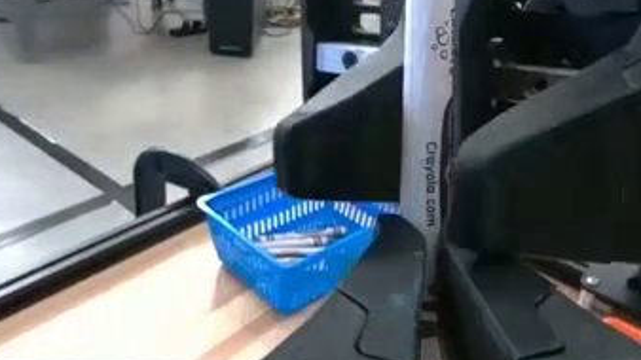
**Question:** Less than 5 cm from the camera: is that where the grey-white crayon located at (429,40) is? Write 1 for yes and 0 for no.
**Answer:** 0

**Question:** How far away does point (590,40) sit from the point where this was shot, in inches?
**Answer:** It's roughly 5 in from the lens.

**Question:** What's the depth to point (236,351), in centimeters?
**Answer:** Its depth is about 44 cm.

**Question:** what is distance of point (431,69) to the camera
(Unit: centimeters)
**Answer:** Close to 10 cm.

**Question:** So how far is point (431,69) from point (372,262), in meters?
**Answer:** Looks like 0.03 m.

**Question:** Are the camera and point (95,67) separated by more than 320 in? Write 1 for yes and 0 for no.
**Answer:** 0

